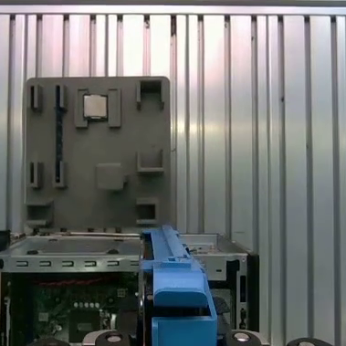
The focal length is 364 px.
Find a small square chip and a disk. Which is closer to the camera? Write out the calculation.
Small square chip: pixel (97, 107), depth ≈ 51.4 cm
Disk: pixel (177, 312), depth ≈ 12.3 cm
Comparison: 12.3 < 51.4
Closer to the camera: disk
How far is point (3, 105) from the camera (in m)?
0.531
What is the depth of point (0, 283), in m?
0.490
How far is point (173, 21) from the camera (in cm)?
54.1
